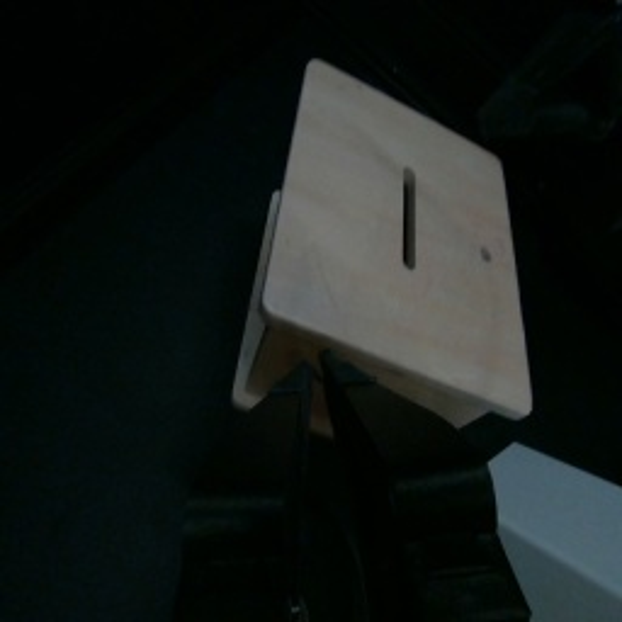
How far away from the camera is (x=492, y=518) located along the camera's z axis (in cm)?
7.1

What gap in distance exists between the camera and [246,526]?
2.73 inches

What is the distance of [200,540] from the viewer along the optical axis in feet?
0.226

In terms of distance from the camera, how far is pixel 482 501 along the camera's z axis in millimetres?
71

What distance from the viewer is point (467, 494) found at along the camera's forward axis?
71 mm

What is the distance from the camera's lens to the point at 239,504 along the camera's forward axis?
0.231 feet

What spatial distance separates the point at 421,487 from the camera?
0.234 feet

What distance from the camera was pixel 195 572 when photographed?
0.069 metres

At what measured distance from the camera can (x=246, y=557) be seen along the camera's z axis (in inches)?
2.72
